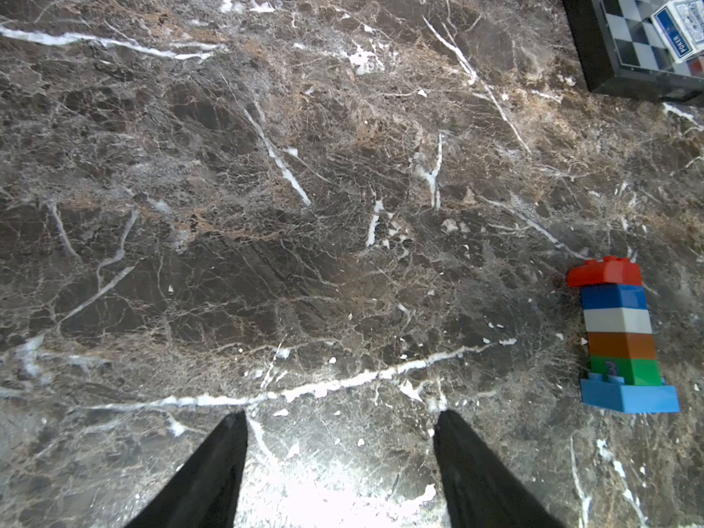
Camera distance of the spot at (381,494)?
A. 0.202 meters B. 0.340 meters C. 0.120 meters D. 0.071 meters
A
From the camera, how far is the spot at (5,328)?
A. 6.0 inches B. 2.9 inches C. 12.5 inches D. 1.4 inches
A
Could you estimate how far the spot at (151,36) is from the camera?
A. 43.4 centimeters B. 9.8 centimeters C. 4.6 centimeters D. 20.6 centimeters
D
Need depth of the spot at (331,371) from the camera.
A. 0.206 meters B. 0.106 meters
A
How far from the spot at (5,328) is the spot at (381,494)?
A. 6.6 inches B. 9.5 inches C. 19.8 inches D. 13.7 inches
B
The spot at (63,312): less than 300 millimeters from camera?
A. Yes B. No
A
